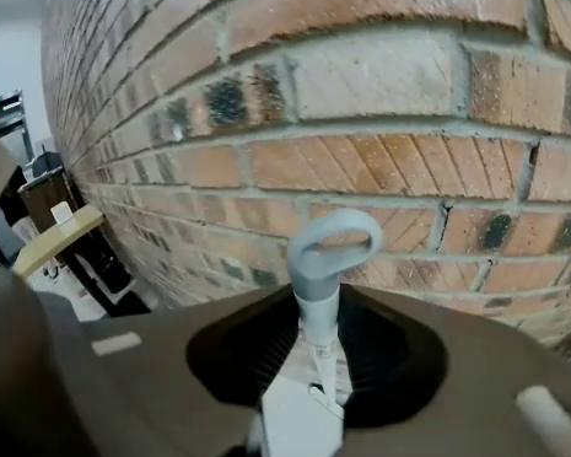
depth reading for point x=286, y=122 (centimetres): 13.3
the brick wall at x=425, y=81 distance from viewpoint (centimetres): 7.1
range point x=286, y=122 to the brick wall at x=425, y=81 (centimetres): 10.6
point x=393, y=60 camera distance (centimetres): 7.2
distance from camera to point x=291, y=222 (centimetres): 19.6
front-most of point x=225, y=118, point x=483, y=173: point x=483, y=173
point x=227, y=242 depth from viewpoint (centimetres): 28.0
